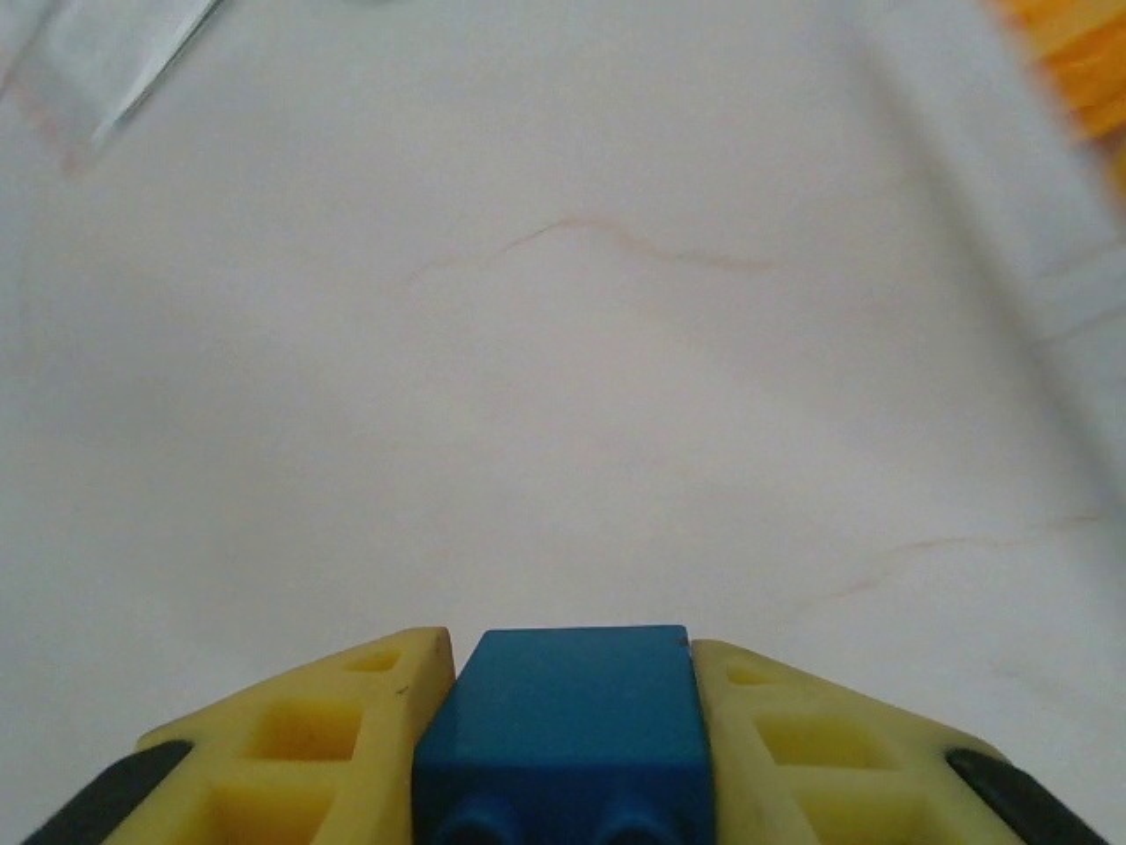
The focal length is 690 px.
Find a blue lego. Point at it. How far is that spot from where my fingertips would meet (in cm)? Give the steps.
Where the fingertips would meet: at (569, 670), depth ≈ 9.4 cm
Blue lego: at (563, 713), depth ≈ 7.1 cm
Forward = object depth - fingertip depth = 7.1 - 9.4 = -2.3 cm
Right of the fingertips ≈ -0.1 cm
Down from the fingertips ≈ -0.4 cm
Total distance = √(forward² + right² + down²) = √((-2.3)² + (-0.1)² + (-0.4)²) = 2.3 cm
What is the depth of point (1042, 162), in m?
0.177
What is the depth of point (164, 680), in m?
0.268
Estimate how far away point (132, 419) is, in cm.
28.7
